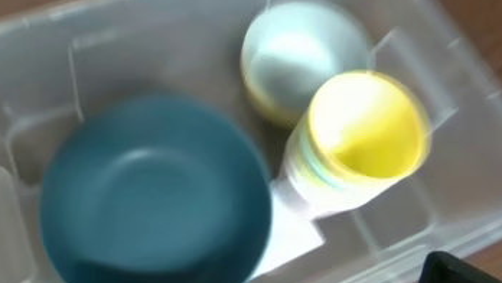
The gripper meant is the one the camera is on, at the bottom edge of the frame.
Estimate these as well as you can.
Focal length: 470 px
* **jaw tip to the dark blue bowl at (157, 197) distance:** 0.299 metres
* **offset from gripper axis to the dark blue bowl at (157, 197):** 0.023 metres left, then 0.162 metres down
